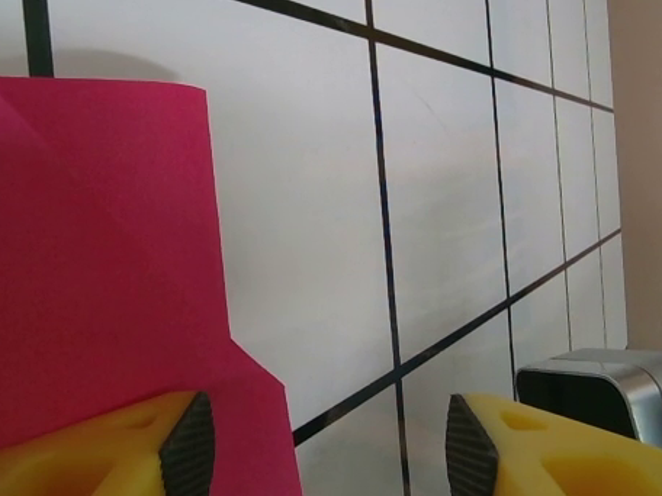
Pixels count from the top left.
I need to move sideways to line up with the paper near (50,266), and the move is 3.8 cm to the left.
